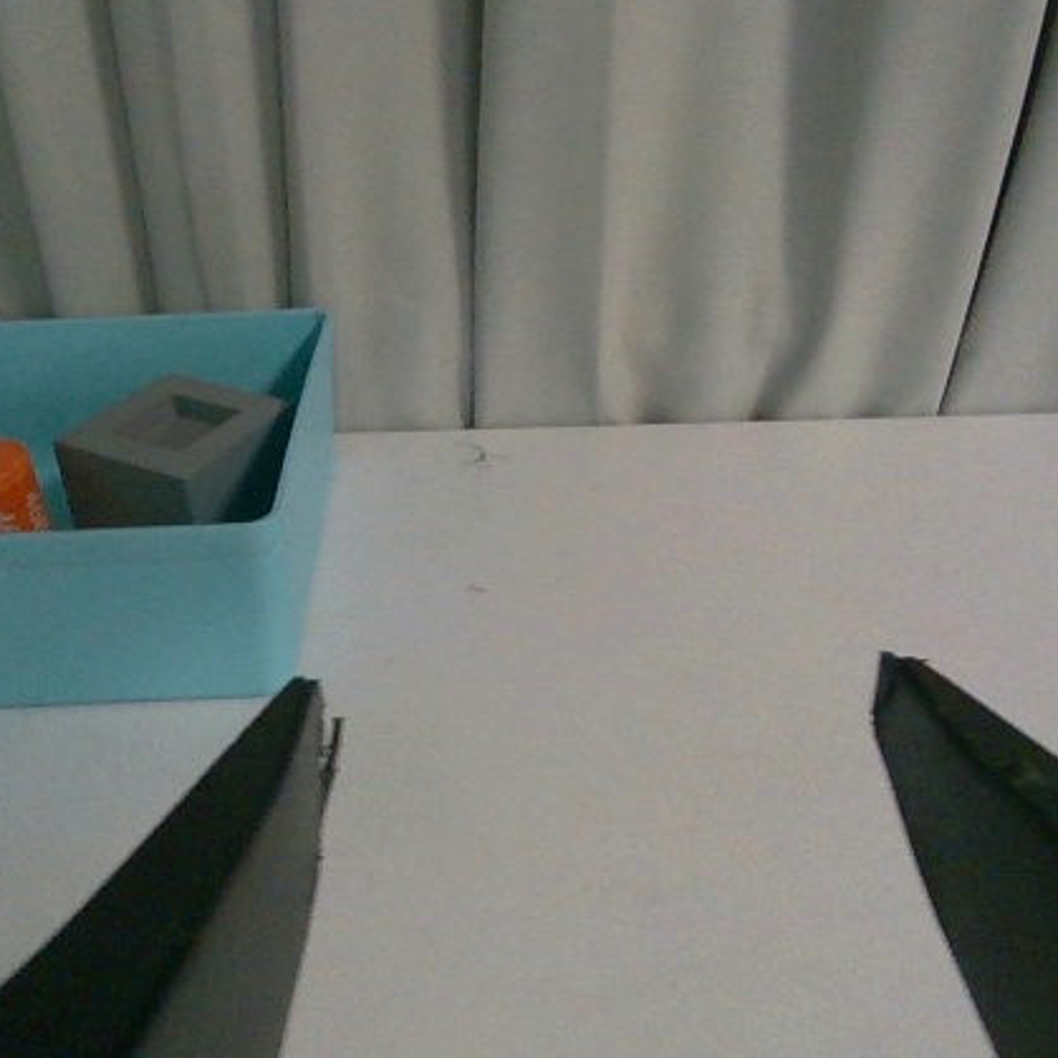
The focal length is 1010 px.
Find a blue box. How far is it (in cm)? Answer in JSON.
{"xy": [124, 622], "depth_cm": 43.6}
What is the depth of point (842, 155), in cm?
58.8
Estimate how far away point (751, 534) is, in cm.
58.3
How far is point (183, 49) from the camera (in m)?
0.543
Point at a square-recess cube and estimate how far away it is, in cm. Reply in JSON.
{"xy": [162, 458], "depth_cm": 49.8}
